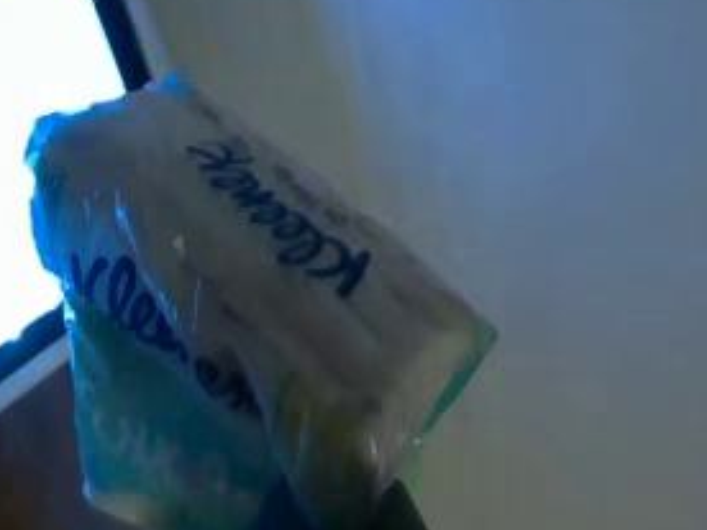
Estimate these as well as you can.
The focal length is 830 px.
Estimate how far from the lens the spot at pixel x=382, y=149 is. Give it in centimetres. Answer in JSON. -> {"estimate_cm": 21}
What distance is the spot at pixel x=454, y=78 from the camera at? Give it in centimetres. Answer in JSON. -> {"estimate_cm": 19}
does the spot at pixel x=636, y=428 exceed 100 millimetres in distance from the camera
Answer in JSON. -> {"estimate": true}
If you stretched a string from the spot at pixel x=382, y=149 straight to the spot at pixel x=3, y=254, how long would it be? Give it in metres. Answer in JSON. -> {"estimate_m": 0.10}
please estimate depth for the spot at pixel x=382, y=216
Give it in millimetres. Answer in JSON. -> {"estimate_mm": 223}
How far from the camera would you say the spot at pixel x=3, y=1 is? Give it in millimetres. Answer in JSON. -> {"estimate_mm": 148}
